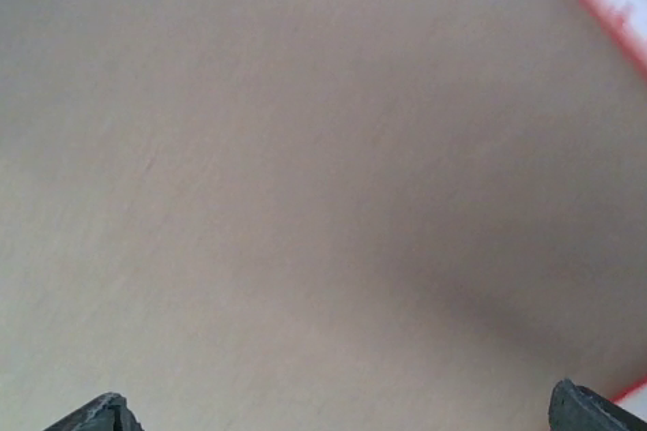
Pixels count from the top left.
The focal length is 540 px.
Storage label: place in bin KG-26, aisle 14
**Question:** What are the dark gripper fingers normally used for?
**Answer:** Grasping and holding objects

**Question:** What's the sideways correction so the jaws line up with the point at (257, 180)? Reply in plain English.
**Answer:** About 3.1 centimeters to the left, I think.

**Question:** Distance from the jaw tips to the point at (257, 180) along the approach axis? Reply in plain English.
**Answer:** The point at (257, 180): 11.4 centimeters.

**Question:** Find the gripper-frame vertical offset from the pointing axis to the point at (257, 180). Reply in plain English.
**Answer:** Offset is 0.3 centimeters up.

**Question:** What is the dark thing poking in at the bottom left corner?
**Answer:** A gripper fingertip

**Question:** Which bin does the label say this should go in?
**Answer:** KG-26

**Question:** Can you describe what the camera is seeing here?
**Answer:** Most of the view is a plain, blurry beige-grey surface with soft shading, darker toward the right. Dark gripper tips poke in at the two bottom corners. Bits of something white with red edges show at the upper right and lower right.

